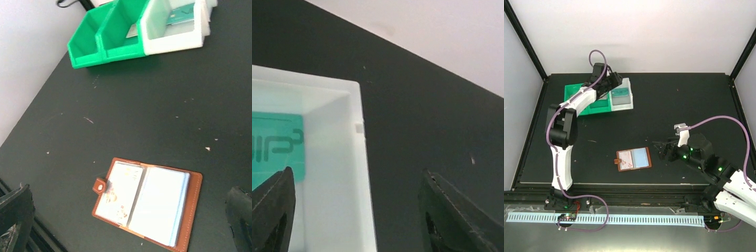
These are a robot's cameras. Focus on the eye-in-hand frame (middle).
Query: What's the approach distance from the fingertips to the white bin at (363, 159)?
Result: 7 cm
